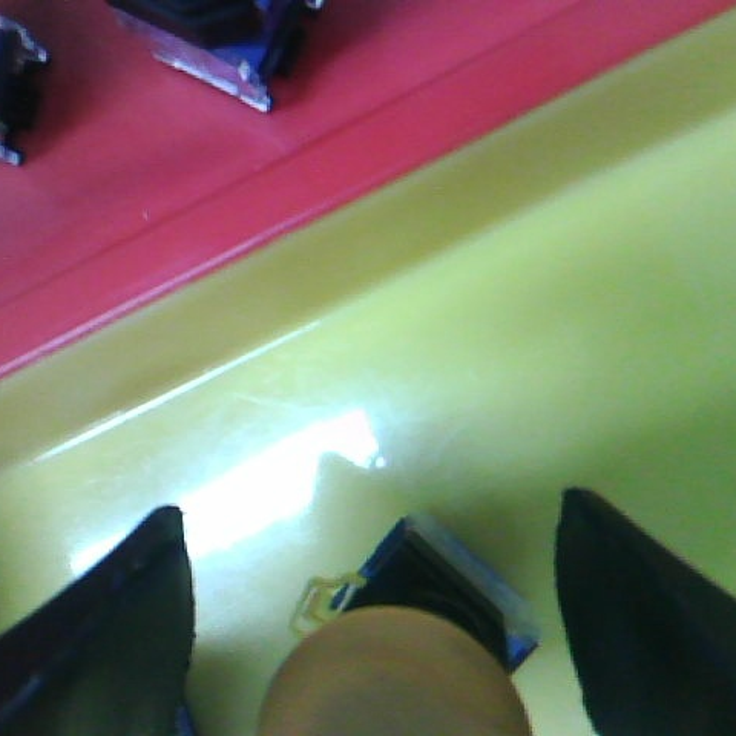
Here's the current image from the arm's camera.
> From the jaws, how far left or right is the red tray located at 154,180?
left: 0.057 m
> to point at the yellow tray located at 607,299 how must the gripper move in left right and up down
right: 0.052 m and up: 0.021 m
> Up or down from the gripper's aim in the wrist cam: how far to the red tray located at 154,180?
up: 0.044 m
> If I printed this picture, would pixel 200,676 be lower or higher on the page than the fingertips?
lower
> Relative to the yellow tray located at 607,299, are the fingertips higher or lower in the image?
lower
